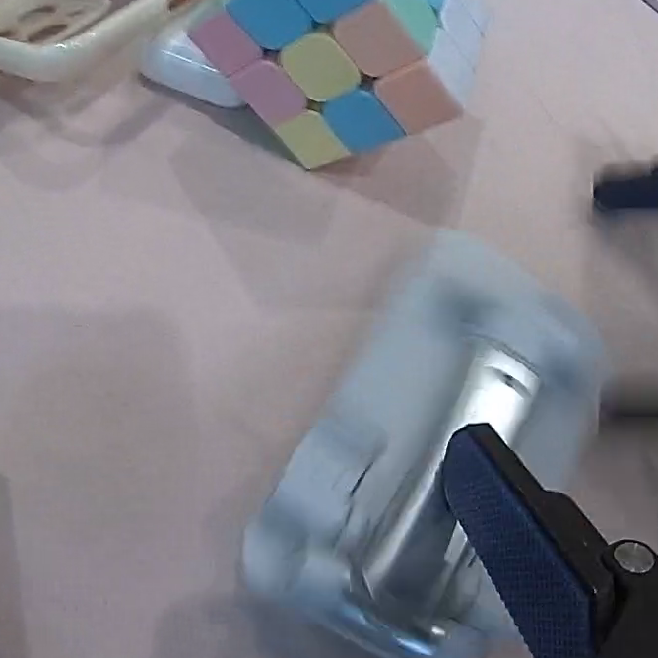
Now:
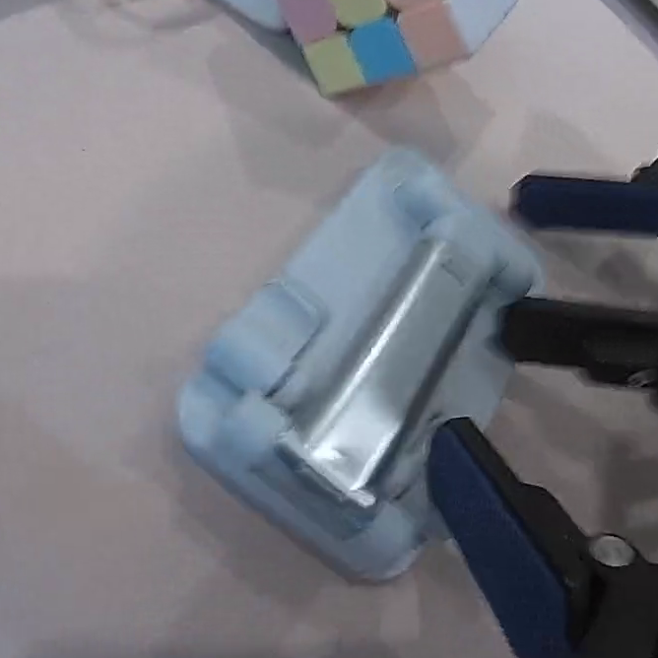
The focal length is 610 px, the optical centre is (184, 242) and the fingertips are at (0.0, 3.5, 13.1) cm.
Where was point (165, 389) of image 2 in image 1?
[231, 566]
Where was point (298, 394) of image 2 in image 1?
[361, 531]
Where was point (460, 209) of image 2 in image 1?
[500, 296]
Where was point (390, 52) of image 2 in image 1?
[373, 122]
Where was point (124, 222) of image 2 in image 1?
[143, 401]
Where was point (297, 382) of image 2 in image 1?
[359, 520]
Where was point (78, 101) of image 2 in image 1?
[51, 268]
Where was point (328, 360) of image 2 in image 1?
[388, 488]
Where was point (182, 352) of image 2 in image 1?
[241, 526]
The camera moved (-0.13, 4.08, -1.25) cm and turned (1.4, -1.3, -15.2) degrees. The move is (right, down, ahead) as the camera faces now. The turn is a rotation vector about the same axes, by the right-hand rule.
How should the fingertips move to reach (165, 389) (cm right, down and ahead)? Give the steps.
In image 1: (231, 566)
Lens distortion: too large to triangulate
Estimated depth ≈ 13.1 cm
Right of the camera = (x - centre x) × depth / focal length = (165 - 184) × 13.1 / 610 = -0.4 cm
Down from the camera = (y - centre y) × depth / focal length = (389 - 242) × 13.1 / 610 = 3.2 cm
Offset = (right, down, depth) - fingertips = (-0.4, 3.2, 13.1) - (0.0, 3.5, 13.1) = (-0.4, -0.3, 0.0) cm
Between the fingers? yes
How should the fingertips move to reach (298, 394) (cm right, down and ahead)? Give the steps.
In image 1: (361, 531)
Lens distortion: too large to triangulate
Estimated depth ≈ 11.6 cm
Right of the camera = (x - centre x) × depth / focal length = (298 - 184) × 11.6 / 610 = 2.2 cm
Down from the camera = (y - centre y) × depth / focal length = (394 - 242) × 11.6 / 610 = 2.9 cm
Offset = (right, down, depth) - fingertips = (2.2, 2.9, 11.6) - (0.0, 3.5, 13.1) = (2.2, -0.6, -1.5) cm
Between the fingers? maybe
